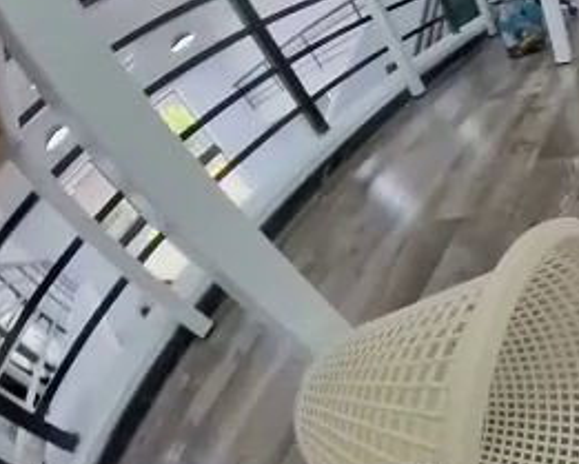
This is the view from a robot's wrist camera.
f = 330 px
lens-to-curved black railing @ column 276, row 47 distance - 1.314 metres.
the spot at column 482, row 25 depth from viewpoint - 1.963 metres.
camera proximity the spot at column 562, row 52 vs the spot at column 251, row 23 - The spot at column 562, row 52.
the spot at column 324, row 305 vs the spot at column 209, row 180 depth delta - 0.050 metres.
